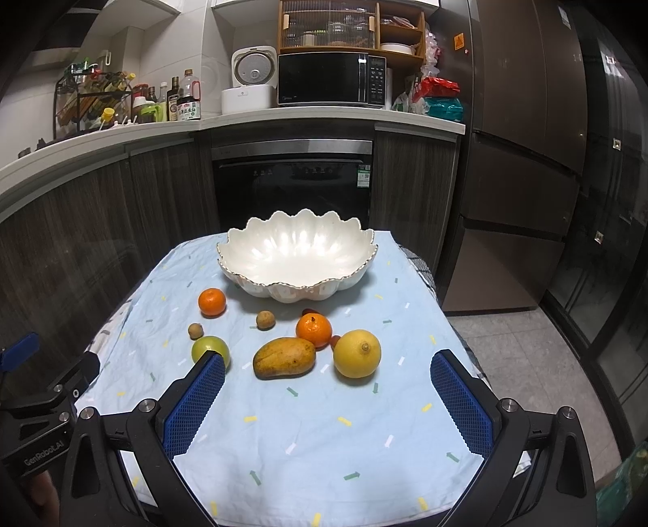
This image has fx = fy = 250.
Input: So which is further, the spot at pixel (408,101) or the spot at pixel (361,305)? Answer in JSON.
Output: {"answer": "spot at pixel (408,101)"}
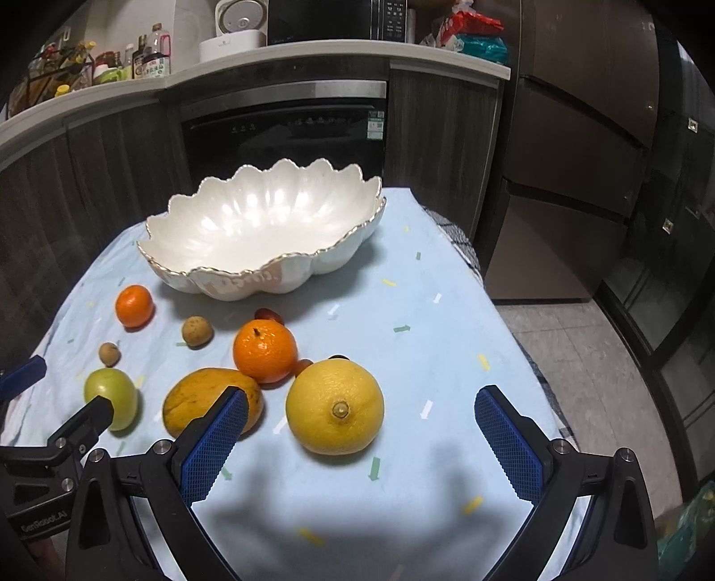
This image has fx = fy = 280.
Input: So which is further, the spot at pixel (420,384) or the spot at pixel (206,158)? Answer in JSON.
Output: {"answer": "spot at pixel (206,158)"}
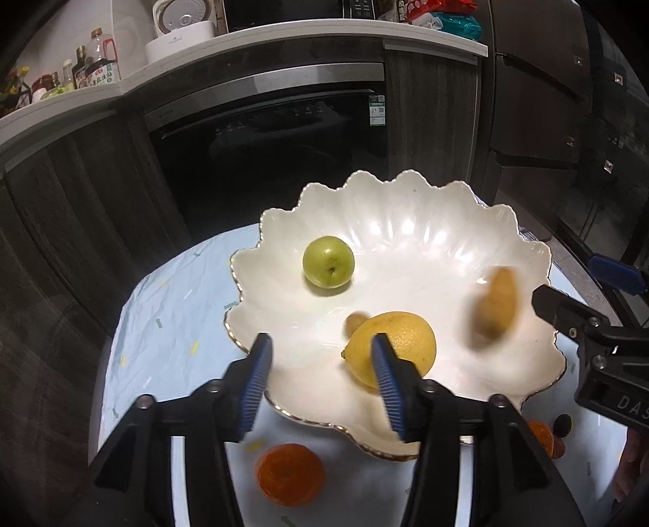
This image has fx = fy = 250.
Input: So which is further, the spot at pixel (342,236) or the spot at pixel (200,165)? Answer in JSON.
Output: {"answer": "spot at pixel (200,165)"}
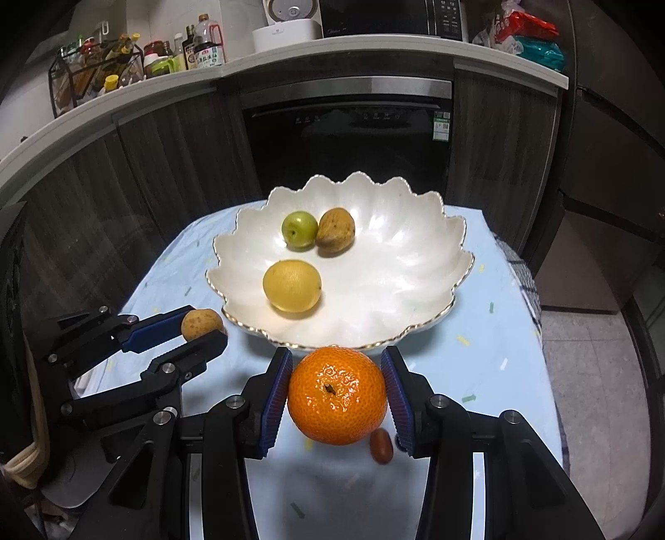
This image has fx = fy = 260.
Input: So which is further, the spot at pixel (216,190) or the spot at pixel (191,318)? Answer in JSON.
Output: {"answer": "spot at pixel (216,190)"}
